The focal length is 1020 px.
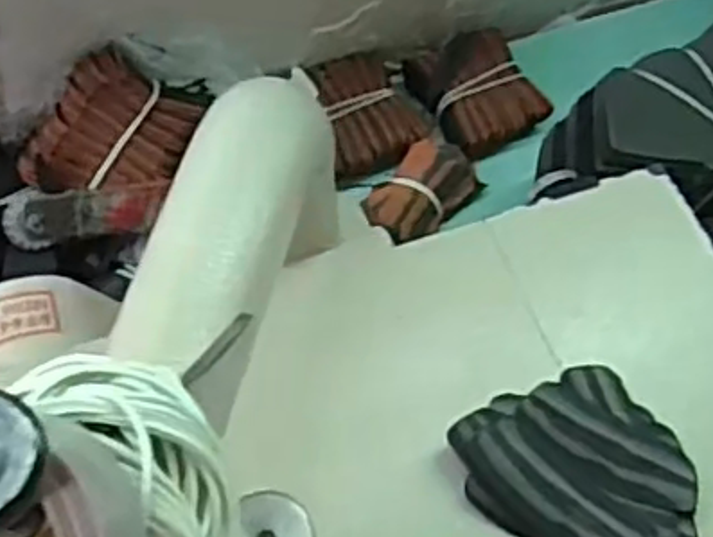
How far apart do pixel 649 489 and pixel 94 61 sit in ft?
1.114

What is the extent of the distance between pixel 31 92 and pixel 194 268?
0.296 meters

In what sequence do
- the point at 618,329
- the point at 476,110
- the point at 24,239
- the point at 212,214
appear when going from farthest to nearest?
the point at 476,110 → the point at 24,239 → the point at 618,329 → the point at 212,214

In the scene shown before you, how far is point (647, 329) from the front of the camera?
42.3cm

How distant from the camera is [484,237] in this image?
17.36 inches

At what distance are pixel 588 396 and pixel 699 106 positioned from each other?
0.202 m

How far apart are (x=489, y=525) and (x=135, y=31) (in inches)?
12.42

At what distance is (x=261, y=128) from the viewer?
332mm

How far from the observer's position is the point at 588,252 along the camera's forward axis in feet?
1.440

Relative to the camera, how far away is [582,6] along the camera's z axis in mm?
682

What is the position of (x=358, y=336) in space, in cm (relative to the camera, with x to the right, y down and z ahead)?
(0.1, 2.7, 41.3)

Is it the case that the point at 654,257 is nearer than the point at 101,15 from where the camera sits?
Yes

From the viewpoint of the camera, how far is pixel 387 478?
392mm

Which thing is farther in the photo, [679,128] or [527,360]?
[679,128]

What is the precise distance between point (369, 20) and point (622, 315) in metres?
0.263

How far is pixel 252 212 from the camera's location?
1.022 ft

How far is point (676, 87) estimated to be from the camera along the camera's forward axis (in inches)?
20.99

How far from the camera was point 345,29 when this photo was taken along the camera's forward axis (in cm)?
61.1

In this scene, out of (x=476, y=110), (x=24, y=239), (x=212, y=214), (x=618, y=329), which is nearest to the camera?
(x=212, y=214)

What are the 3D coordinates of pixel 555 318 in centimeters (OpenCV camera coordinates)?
(8.2, 2.0, 42.4)

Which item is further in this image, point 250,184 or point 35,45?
point 35,45

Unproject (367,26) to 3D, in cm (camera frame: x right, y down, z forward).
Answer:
(0.7, -14.7, 61.1)

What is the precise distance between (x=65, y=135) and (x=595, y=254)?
0.280 metres
